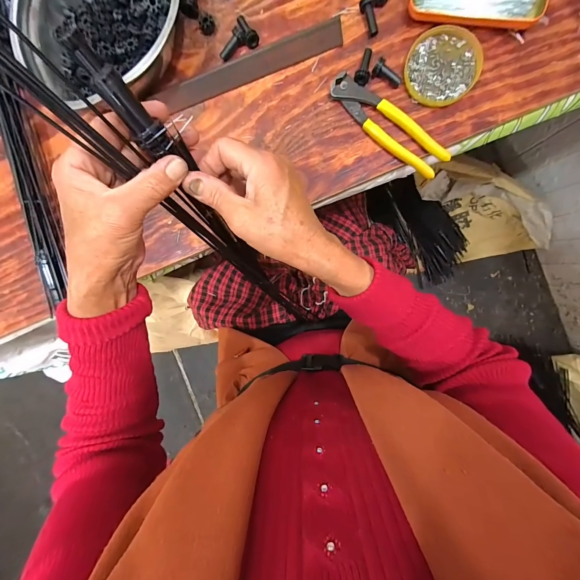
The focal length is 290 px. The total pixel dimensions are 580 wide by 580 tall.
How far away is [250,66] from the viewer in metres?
0.364

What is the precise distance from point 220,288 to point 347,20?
0.434 metres

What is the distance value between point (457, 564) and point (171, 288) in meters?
0.676

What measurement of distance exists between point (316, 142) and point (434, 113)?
0.145 meters

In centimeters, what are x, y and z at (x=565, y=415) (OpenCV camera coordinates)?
(94.4, 42.9, 97.8)

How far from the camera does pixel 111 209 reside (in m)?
0.204

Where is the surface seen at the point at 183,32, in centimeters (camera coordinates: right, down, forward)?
(-14.1, -33.9, 37.6)

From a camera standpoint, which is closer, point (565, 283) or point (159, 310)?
point (159, 310)

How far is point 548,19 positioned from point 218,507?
1.888ft

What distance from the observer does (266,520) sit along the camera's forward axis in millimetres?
160

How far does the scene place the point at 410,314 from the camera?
253mm

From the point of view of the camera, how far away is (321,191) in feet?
1.223

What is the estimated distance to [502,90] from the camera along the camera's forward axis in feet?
1.120

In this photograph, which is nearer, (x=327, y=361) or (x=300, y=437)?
(x=300, y=437)

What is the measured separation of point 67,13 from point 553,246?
4.324 feet

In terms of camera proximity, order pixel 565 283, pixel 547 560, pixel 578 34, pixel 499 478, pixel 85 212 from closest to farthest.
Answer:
pixel 547 560, pixel 499 478, pixel 85 212, pixel 578 34, pixel 565 283

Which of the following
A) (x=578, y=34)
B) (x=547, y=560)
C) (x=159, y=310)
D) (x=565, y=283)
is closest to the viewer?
(x=547, y=560)

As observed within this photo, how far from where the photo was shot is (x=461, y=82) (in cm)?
34.0

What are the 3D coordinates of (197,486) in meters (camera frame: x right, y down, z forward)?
(-0.054, 0.116, 0.168)

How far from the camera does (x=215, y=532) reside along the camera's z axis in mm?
143

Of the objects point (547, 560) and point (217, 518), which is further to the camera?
point (217, 518)

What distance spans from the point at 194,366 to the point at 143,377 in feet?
3.299

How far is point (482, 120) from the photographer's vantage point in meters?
0.344
